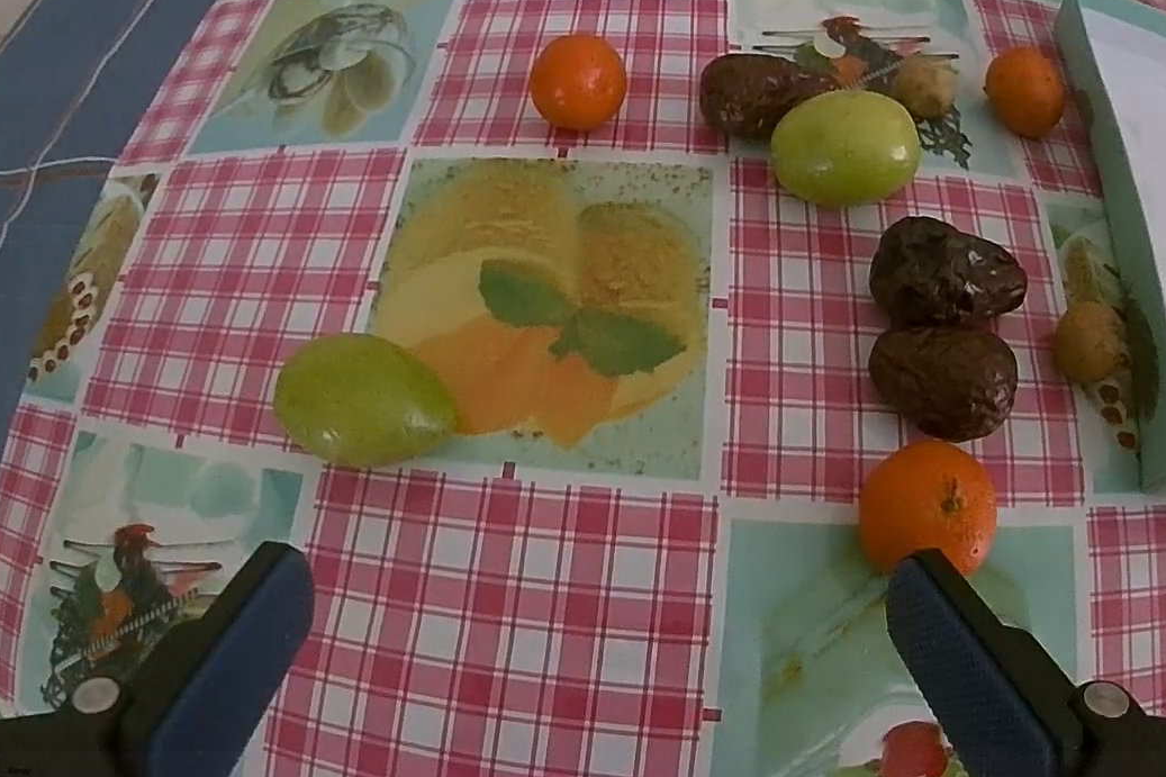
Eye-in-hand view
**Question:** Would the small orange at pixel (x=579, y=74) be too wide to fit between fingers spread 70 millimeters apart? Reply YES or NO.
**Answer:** NO

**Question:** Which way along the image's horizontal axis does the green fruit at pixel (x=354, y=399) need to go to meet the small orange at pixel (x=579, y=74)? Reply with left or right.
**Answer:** Right

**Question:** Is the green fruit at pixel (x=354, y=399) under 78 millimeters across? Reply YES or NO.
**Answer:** YES

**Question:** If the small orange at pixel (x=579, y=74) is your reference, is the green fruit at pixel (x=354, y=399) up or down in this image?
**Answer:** Down

